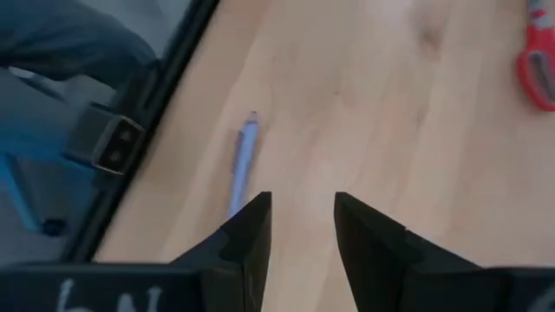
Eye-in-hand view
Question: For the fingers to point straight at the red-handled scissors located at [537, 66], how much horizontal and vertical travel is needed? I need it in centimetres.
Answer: 26.6 cm to the right, 4.3 cm up

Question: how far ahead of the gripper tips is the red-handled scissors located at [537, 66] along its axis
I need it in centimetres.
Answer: 21.1 cm

